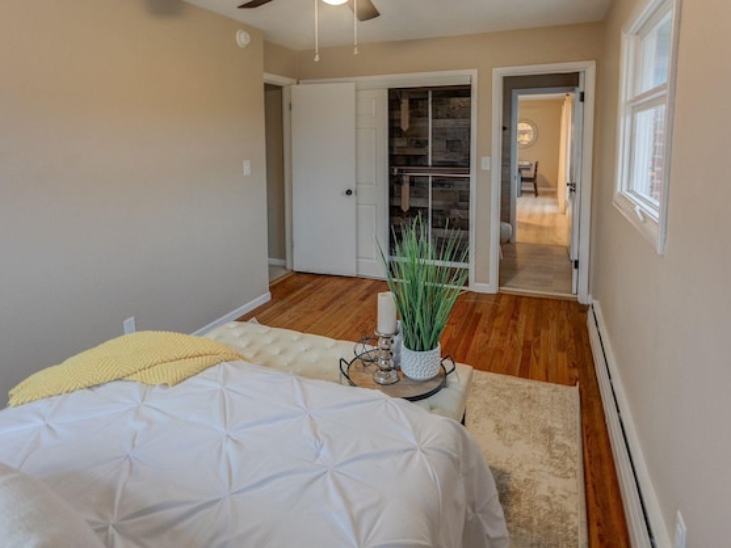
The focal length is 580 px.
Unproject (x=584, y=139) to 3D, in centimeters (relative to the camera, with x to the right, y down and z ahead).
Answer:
(178, -110, 476)

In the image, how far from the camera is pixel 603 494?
233cm

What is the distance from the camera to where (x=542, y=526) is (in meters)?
2.10

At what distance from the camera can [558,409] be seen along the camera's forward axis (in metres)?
3.01

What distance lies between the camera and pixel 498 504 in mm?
1776

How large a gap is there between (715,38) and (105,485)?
1773 mm

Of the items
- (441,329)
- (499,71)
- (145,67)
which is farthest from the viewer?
(499,71)

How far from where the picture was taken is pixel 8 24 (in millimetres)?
2586

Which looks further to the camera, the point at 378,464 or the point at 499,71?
the point at 499,71

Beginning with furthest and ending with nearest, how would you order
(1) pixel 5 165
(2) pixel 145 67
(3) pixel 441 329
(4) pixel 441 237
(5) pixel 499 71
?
(4) pixel 441 237 > (5) pixel 499 71 > (2) pixel 145 67 > (1) pixel 5 165 > (3) pixel 441 329

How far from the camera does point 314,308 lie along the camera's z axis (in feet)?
15.9

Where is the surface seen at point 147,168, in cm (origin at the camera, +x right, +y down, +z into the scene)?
(-135, -65, 351)

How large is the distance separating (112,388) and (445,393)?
3.82ft

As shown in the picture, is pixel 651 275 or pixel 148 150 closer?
pixel 651 275

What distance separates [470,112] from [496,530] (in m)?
4.21

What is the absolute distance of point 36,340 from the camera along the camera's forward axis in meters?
2.85

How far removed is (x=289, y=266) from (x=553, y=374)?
11.0 feet

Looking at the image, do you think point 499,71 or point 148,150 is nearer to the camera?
point 148,150

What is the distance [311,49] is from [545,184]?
9955 millimetres

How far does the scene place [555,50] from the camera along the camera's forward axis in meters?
4.69

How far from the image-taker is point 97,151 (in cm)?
313

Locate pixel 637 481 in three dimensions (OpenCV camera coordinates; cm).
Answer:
(100, 76, 215)

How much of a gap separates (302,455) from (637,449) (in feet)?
5.04
